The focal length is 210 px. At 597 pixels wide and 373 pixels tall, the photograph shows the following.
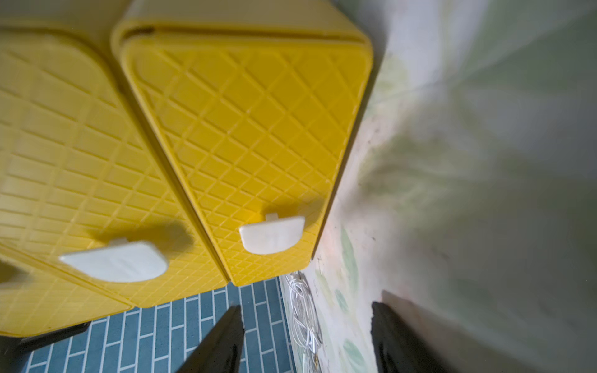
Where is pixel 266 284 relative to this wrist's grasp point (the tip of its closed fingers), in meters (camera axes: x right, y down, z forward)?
(-0.116, 0.236, 0.613)

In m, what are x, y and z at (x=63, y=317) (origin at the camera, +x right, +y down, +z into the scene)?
(-0.175, 0.085, 0.153)

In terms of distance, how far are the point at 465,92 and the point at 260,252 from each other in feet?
0.379

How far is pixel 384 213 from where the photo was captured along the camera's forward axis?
0.081 m

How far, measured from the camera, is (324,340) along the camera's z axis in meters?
0.198

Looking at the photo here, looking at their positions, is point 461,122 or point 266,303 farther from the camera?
point 266,303

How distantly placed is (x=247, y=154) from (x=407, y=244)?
6.6 cm

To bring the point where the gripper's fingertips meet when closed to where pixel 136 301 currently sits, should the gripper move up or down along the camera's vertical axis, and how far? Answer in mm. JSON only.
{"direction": "down", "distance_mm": 28}

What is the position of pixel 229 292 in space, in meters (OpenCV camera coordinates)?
(-0.234, 0.300, 0.681)

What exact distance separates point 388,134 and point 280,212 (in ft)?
0.232

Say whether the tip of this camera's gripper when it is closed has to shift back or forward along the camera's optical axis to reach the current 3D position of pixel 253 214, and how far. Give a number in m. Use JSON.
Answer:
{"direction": "forward", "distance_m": 0.019}

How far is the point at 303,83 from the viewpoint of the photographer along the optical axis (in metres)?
0.067

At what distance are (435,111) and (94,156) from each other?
0.343 ft

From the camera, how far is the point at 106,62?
54mm

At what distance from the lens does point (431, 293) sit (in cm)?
6.4

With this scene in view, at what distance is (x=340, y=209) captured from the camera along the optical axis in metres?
0.120

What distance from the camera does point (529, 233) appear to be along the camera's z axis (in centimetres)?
4.0

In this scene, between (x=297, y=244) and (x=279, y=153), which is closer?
(x=279, y=153)

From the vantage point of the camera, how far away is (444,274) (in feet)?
0.193

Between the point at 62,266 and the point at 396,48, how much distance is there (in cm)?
17.6

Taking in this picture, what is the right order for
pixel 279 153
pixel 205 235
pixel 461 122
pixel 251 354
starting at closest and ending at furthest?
pixel 461 122 → pixel 279 153 → pixel 205 235 → pixel 251 354

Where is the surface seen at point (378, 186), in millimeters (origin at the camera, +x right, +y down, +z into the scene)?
(30, -2, 82)

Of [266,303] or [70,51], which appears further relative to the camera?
[266,303]

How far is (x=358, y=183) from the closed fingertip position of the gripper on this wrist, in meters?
0.061

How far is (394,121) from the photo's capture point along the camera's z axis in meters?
0.068

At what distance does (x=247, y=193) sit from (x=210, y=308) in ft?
2.283

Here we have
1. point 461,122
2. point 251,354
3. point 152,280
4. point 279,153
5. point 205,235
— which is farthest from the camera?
point 251,354
